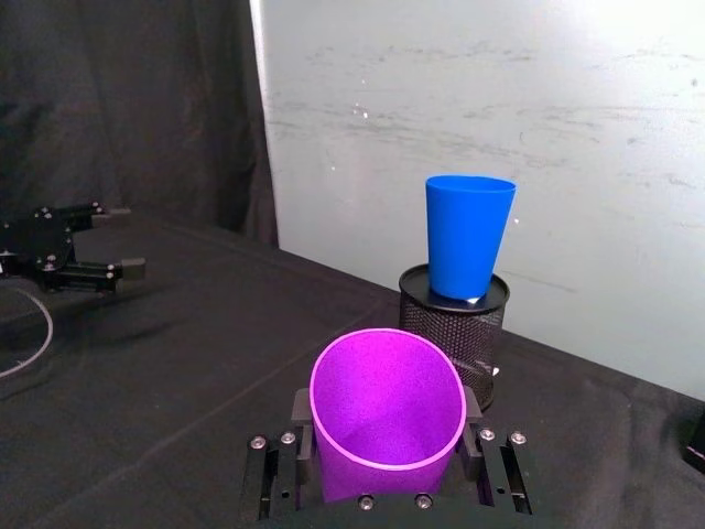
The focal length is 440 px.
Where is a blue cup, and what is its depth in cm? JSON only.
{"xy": [468, 208], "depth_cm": 28.6}
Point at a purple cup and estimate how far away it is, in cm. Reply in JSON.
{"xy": [388, 396], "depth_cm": 17.2}
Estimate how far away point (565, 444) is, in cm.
31.6
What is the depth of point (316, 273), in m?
0.590
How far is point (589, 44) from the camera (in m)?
0.558
